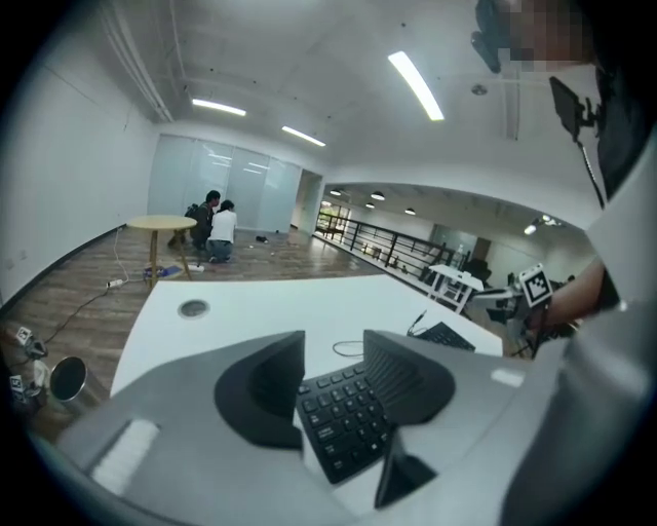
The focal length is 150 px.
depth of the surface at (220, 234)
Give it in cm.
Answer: 169.7 cm or so.
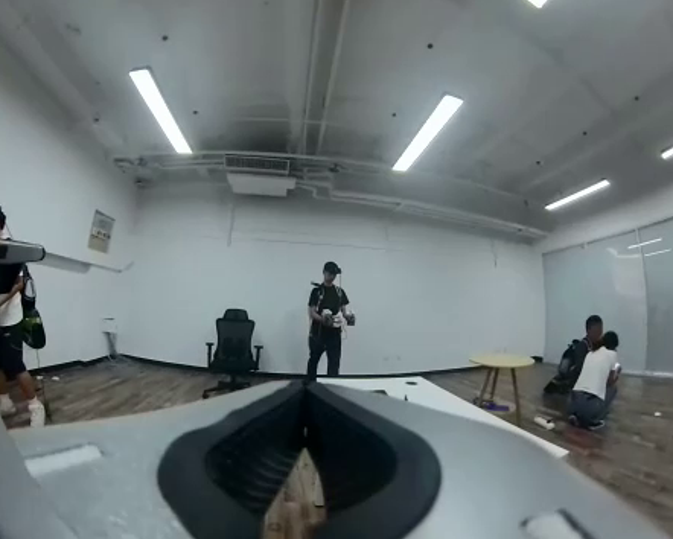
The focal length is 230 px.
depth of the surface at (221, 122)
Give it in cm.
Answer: 239.3 cm or so.
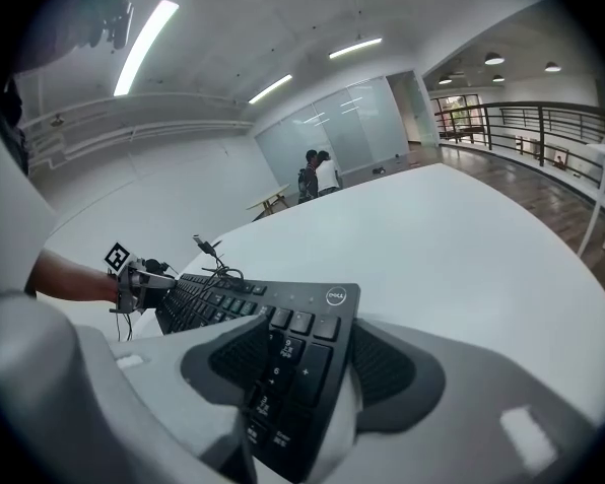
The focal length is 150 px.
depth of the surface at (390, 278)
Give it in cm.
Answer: 13.5 cm or so.
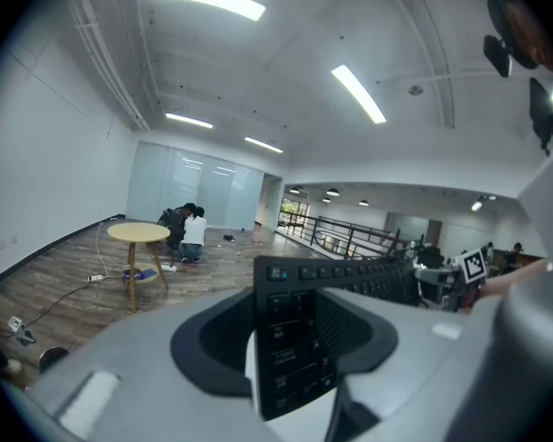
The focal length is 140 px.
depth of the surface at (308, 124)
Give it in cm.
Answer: 342.6 cm or so.
